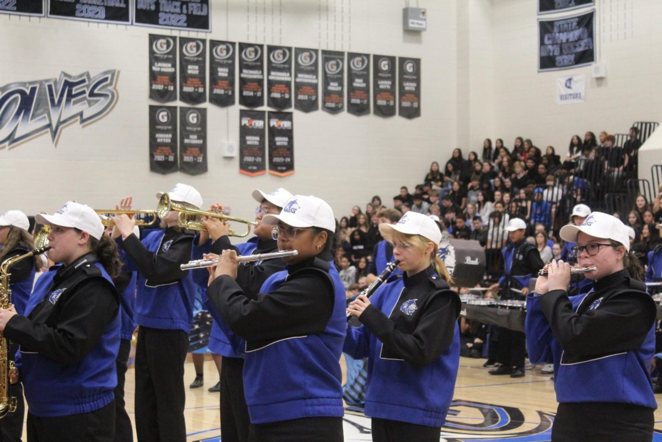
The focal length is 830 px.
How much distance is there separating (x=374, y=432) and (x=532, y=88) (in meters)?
17.0

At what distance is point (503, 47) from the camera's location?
20.5 metres

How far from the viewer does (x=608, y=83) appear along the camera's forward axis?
1839 centimetres

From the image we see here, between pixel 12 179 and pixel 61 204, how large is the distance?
1009 mm

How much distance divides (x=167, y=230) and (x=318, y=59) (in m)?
13.6

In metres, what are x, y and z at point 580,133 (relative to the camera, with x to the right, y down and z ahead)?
(5.63, -1.97, 18.83)

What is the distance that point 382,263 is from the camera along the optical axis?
32.1ft

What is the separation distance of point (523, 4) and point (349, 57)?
4465 millimetres

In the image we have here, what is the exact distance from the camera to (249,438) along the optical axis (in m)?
3.69

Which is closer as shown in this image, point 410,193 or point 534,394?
point 534,394

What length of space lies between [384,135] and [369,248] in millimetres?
3643

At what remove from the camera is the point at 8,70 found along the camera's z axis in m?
15.9

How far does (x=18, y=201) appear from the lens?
15.9 meters

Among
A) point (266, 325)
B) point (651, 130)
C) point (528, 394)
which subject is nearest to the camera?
point (266, 325)

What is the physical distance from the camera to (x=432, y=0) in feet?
67.1

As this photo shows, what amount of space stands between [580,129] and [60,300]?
16.6 meters

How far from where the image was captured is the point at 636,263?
418cm

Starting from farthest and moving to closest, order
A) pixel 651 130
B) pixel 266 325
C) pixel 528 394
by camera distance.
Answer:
pixel 651 130, pixel 528 394, pixel 266 325

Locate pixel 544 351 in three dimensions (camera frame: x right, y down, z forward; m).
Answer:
(1.08, 0.66, 4.21)

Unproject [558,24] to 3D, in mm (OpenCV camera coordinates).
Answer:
(5242, -4528, 19266)

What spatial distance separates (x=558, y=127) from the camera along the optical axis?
1930cm

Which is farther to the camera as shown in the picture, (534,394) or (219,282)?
(534,394)

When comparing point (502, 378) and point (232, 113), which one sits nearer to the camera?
point (502, 378)
